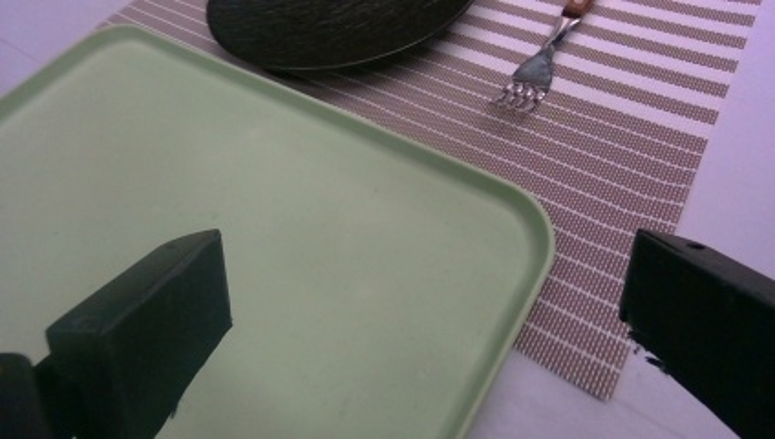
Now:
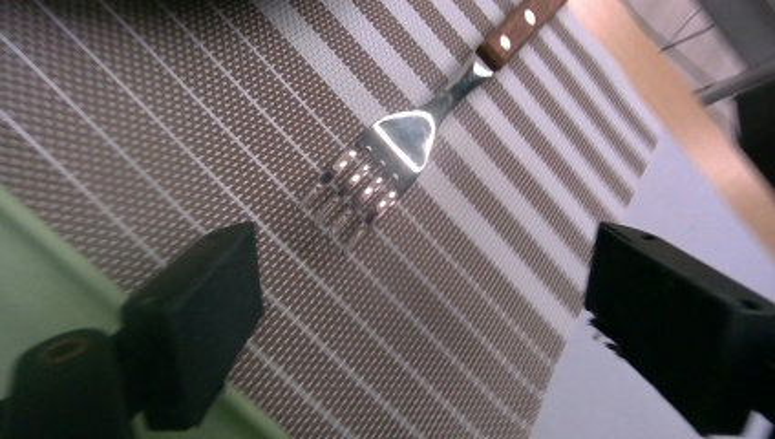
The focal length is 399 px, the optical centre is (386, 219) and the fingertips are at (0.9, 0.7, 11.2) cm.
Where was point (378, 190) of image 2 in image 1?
[528, 99]
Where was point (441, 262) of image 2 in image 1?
[582, 119]
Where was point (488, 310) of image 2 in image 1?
[628, 135]
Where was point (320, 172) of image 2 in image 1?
[495, 101]
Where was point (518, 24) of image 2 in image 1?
out of view
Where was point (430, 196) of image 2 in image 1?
[563, 93]
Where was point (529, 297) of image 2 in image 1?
[660, 122]
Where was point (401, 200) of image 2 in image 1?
[544, 99]
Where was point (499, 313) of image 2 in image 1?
[638, 135]
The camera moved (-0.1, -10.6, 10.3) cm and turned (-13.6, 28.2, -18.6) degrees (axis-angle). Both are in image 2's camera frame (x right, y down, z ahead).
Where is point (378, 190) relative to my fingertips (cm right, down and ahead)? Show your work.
In image 1: (528, 99)
Lens distortion: small
Without the rotation = (528, 99) rotated by (13.6, -28.2, 18.6) degrees = (379, 22)
Parallax in y = 22 - 190 = -168 px
Pixels from centre = 22 - 219 = -197 px
Depth = (focal length · move down - pixels from centre · move ahead) / parallax = (399 · (-10.6) - (-197) · 10.3) / (-168) = (-4229.4 - (-2029.1)) / (-168) = -2200.3 / (-168) = 13.1 cm
Right of the camera = (x - centre x) · depth / focal length = (378 - 386) · 13.1 / 399 = -0.3 cm
Down from the camera = (y - centre y) · depth / focal length = (190 - 219) · 13.1 / 399 = -1.0 cm
Offset = (right, down, depth) - fingertips = (-0.3, -1.0, 13.1) - (0.9, 0.7, 11.2) = (-1.2, -1.7, 1.9) cm
Would the fingertips close on that exact spot? no
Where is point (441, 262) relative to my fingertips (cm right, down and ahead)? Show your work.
In image 1: (582, 119)
Lens distortion: small
Without the rotation = (582, 119) rotated by (13.6, -28.2, 18.6) degrees = (415, 66)
Parallax in y = 66 - 262 = -196 px
Pixels from centre = 66 - 219 = -153 px
Depth = (focal length · move down - pixels from centre · move ahead) / parallax = (399 · (-10.6) - (-153) · 10.3) / (-196) = (-4229.4 - (-1575.9)) / (-196) = -2653.5 / (-196) = 13.5 cm
Right of the camera = (x - centre x) · depth / focal length = (441 - 386) · 13.5 / 399 = 1.9 cm
Down from the camera = (y - centre y) · depth / focal length = (262 - 219) · 13.5 / 399 = 1.5 cm
Offset = (right, down, depth) - fingertips = (1.9, 1.5, 13.5) - (0.9, 0.7, 11.2) = (1.0, 0.8, 2.3) cm
Would the fingertips close on that exact spot? no
